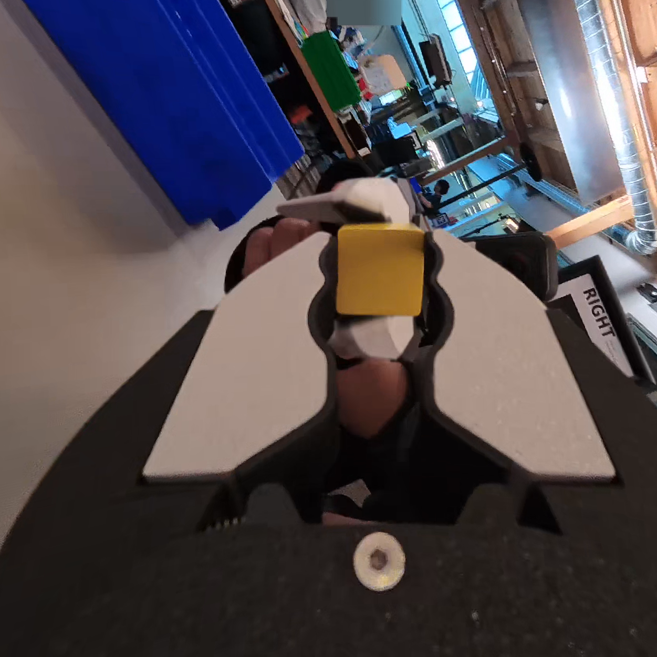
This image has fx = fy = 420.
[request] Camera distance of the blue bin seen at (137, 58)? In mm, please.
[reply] 356 mm
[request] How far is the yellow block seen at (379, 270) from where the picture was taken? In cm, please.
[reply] 13.5 cm
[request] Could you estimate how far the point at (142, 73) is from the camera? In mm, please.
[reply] 363 mm
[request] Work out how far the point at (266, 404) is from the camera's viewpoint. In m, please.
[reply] 0.077 m
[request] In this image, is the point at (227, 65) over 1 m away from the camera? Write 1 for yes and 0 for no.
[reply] 0
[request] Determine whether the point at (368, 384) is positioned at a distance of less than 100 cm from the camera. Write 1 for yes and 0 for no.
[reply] 1
